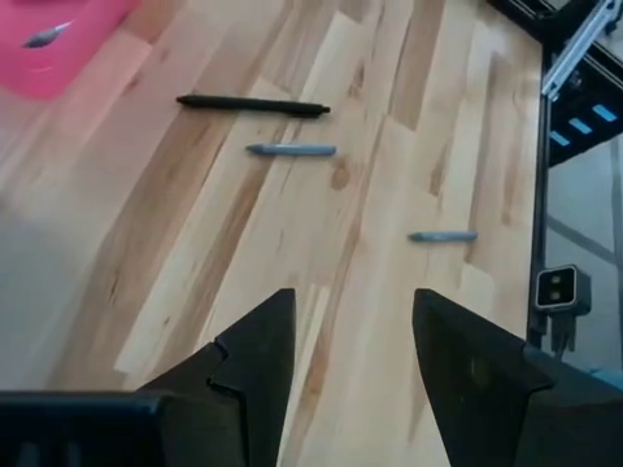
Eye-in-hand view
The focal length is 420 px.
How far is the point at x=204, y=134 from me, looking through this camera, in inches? 14.1 inches.
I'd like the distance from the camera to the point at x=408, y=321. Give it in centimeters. 38.3 centimeters.
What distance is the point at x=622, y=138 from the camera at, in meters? 2.381 meters.
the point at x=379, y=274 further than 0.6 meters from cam Nope.
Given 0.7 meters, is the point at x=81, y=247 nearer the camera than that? Yep.
